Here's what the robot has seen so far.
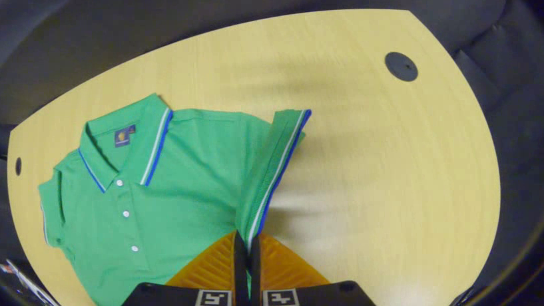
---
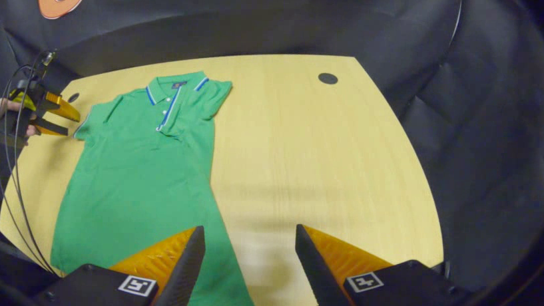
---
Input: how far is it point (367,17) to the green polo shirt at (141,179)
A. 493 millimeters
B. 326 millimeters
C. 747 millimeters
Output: C. 747 millimeters
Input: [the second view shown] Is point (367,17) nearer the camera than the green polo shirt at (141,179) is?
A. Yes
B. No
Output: B. No
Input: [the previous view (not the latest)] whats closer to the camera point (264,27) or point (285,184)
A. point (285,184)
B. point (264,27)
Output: A. point (285,184)
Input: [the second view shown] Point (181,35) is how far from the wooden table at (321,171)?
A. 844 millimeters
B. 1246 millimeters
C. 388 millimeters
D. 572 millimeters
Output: D. 572 millimeters
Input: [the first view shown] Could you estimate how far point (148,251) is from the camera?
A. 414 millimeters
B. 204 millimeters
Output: B. 204 millimeters
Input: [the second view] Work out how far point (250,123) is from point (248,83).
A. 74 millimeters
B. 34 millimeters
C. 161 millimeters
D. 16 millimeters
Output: C. 161 millimeters
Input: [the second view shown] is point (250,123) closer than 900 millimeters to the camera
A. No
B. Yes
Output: B. Yes
